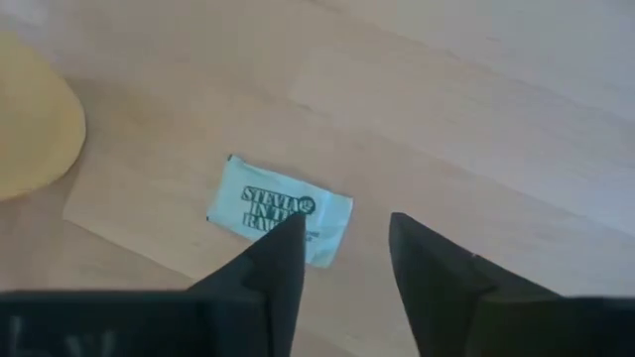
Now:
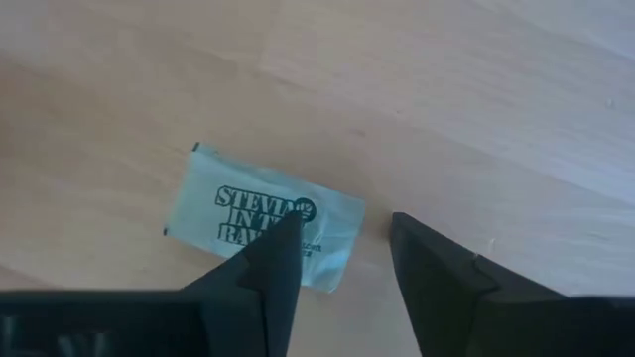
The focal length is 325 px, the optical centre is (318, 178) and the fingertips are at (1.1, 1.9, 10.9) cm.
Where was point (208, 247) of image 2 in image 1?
[237, 230]
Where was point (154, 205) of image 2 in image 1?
[201, 198]
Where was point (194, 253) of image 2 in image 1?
[228, 234]
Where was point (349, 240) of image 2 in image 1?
[341, 229]
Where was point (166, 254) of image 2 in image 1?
[209, 233]
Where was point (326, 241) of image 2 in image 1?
[323, 229]
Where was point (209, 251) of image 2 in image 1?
[237, 233]
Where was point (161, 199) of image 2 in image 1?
[205, 193]
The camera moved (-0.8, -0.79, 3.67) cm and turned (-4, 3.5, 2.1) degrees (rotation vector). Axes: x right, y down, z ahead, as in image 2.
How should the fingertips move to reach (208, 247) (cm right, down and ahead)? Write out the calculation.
In image 1: (237, 230)
Lens distortion: small
Without the rotation = (237, 230) rotated by (4, -3.5, -2.1) degrees = (218, 211)
Disparity in y = 211 − 247 = -36 px
Pixels from centre = 211 − 178 = 33 px
Depth = (focal length × move down − pixels from centre × move ahead) ÷ disparity = (325 × (-0.79) − 33 × 3.67) ÷ (-36) = (-256.75 − 121.11) ÷ (-36) = -377.86 ÷ (-36) = 10.5 cm
Right of the camera = (x − centre x) × depth ÷ focal length = (208 − 318) × 10.5 ÷ 325 = -3.6 cm
Down from the camera = (y − centre y) × depth ÷ focal length = (247 − 178) × 10.5 ÷ 325 = 2.2 cm
Offset = (right, down, depth) − fingertips = (-3.6, 2.2, 10.5) − (1.1, 1.9, 10.9) = (-4.7, 0.3, -0.4) cm
Between the fingers? maybe
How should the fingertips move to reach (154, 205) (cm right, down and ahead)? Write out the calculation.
In image 1: (201, 198)
Lens distortion: small
Without the rotation = (201, 198) rotated by (4, -3.5, -2.1) degrees = (179, 180)
Disparity in x = 179 − 154 = 25 px
Pixels from centre = 179 − 318 = -139 px
Depth = (focal length × move right − pixels from centre × move ahead) ÷ disparity = (325 × (-0.8) − (-139) × 3.67) ÷ 25 = (-260 − (-510.13)) ÷ 25 = 250.13 ÷ 25 = 10.0 cm
Right of the camera = (x − centre x) × depth ÷ focal length = (154 − 318) × 10.0 ÷ 325 = -5.0 cm
Down from the camera = (y − centre y) × depth ÷ focal length = (205 − 178) × 10.0 ÷ 325 = 0.8 cm
Offset = (right, down, depth) − fingertips = (-5.0, 0.8, 10.0) − (1.1, 1.9, 10.9) = (-6.1, -1.1, -0.9) cm
Between the fingers? no
